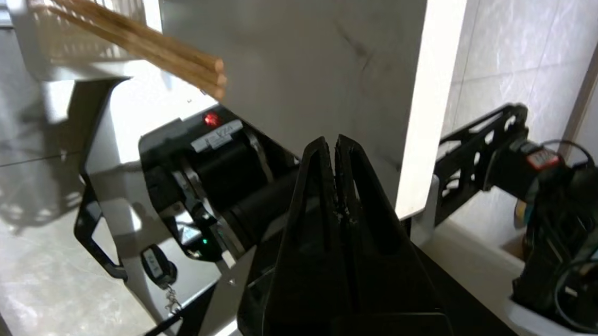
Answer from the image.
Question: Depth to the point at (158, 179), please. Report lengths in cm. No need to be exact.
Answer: 64 centimetres.

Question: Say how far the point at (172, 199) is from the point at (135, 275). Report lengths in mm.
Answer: 199 millimetres.

